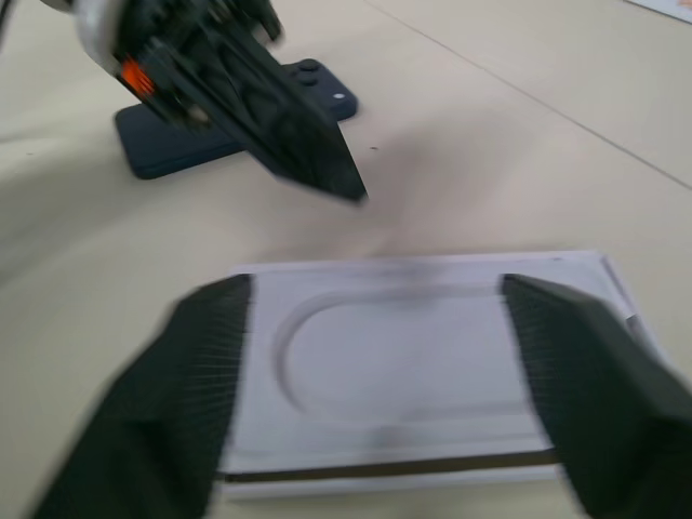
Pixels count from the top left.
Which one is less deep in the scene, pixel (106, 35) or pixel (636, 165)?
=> Pixel (106, 35)
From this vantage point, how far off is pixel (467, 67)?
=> Approximately 35.4 centimeters
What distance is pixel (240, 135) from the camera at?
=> Approximately 14.7 centimeters
